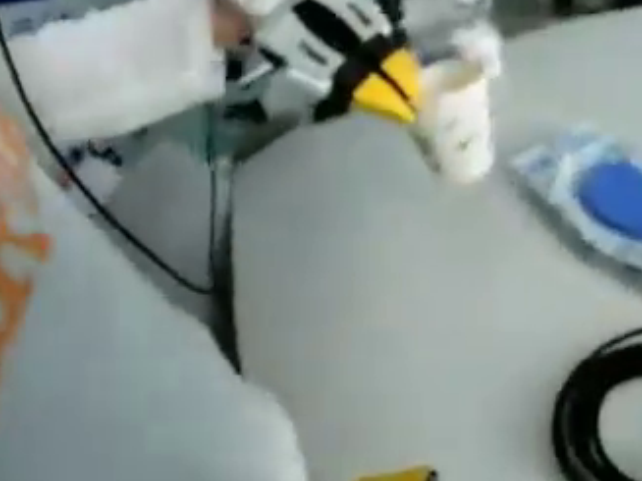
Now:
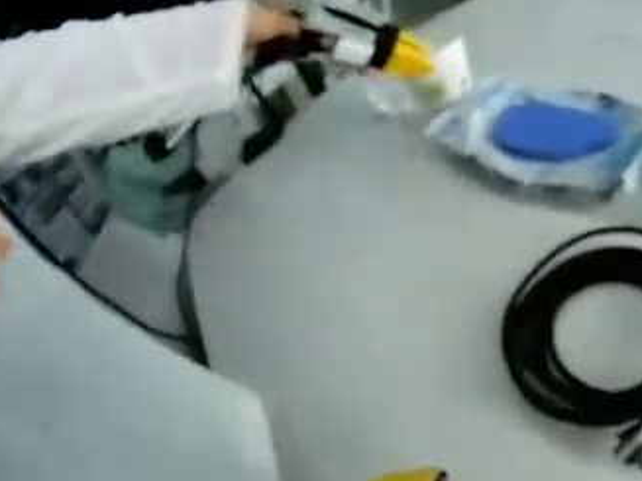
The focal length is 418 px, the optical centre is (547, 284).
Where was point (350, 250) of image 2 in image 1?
[412, 265]
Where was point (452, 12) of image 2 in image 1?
[548, 31]
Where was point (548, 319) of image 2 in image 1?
[598, 400]
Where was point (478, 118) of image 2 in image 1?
[568, 165]
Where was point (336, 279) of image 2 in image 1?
[392, 291]
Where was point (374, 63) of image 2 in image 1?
moved
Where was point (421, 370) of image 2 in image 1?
[465, 413]
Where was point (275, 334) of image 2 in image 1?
[317, 326]
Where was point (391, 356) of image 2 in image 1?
[438, 390]
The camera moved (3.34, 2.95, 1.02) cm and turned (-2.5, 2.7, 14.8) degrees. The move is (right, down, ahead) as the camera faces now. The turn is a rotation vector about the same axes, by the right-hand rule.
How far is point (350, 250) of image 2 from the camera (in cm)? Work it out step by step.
Match in image 1: (412, 265)
Lens distortion: too large to triangulate
Depth ≈ 32.0 cm
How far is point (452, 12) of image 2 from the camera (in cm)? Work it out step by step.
Match in image 1: (548, 31)
Lens distortion: too large to triangulate
Depth ≈ 73.1 cm
